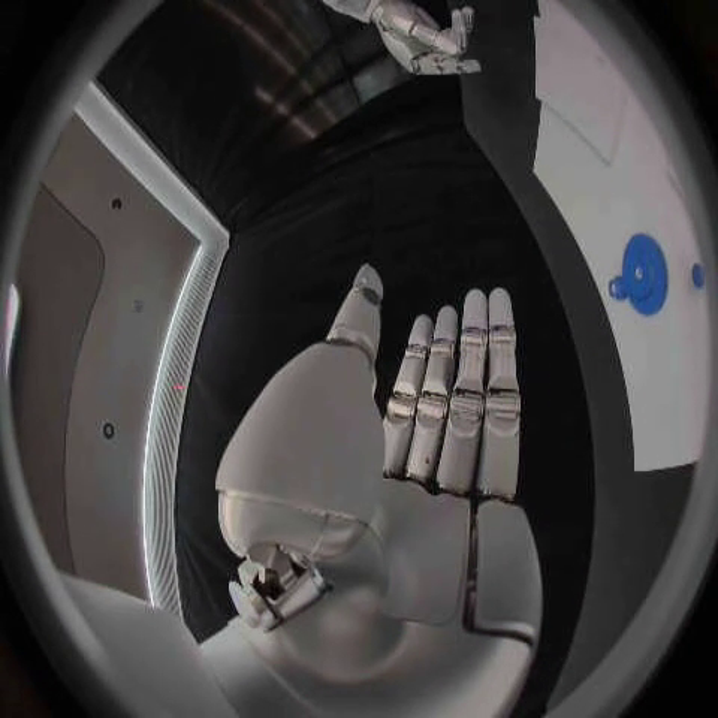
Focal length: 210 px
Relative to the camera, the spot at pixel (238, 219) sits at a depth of 1.363m.
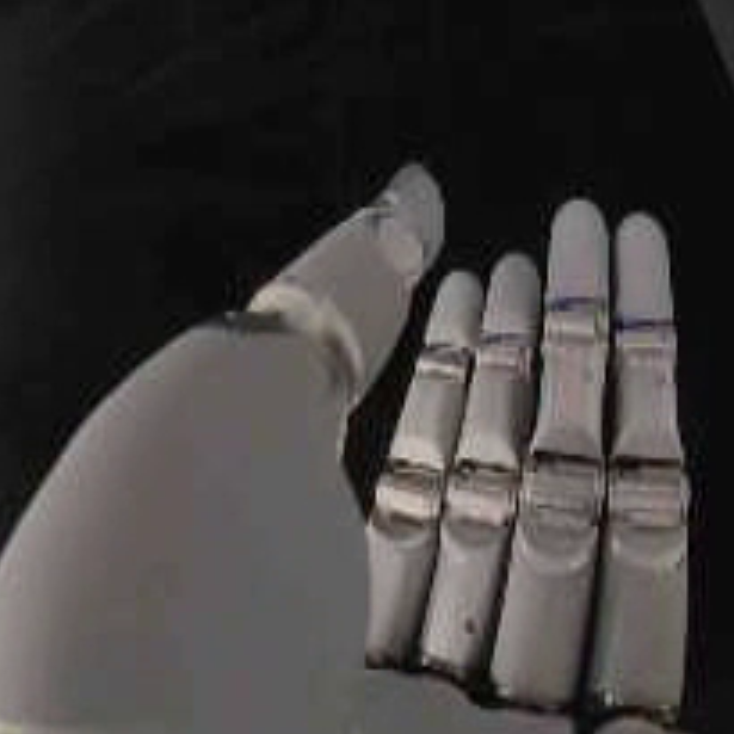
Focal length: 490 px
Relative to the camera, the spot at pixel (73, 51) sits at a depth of 0.972m.
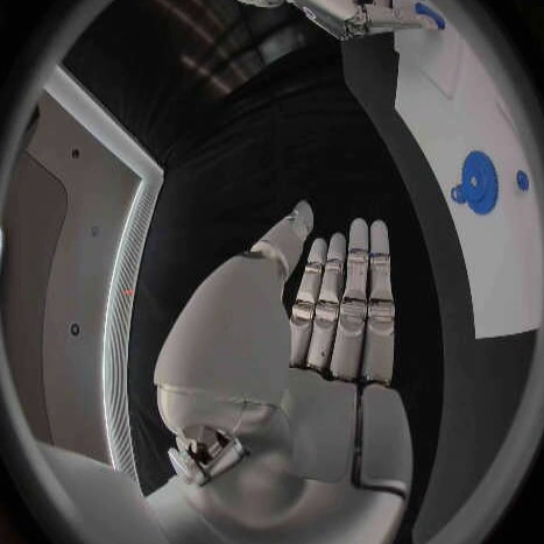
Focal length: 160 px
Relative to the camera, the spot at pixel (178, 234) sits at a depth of 0.997m.
